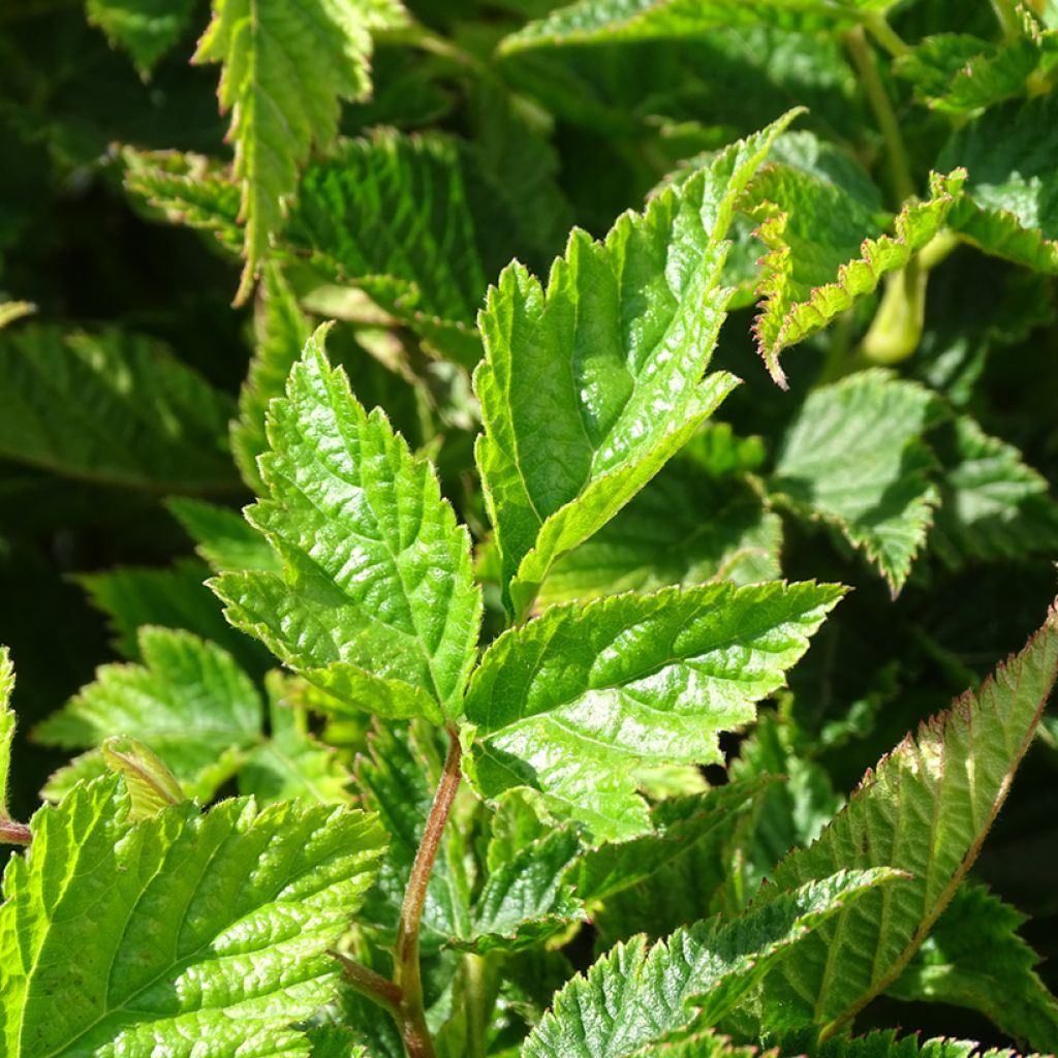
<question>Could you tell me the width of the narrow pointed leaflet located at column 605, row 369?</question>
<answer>2.6 cm.</answer>
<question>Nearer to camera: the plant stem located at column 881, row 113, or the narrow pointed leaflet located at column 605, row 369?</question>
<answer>The narrow pointed leaflet.</answer>
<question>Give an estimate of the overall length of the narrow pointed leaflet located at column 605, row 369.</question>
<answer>6.0 cm.</answer>
